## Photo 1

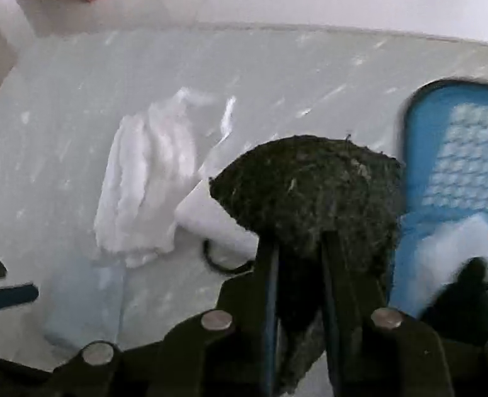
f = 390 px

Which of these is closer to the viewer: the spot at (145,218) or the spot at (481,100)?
the spot at (481,100)
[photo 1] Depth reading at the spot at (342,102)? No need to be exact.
around 351 mm
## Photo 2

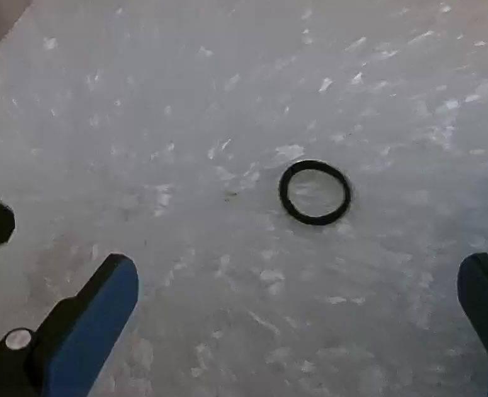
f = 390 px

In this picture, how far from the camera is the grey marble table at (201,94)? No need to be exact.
around 299 mm
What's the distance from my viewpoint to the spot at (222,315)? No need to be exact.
around 228 mm
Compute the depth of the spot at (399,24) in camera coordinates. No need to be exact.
around 298 mm
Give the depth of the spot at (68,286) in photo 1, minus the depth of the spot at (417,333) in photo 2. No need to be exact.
110 mm
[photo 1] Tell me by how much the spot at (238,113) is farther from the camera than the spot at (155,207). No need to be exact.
around 50 mm
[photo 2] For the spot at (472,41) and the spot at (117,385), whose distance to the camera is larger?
the spot at (472,41)
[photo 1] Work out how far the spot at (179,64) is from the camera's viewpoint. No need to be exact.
around 418 mm
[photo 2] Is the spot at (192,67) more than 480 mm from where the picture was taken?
no
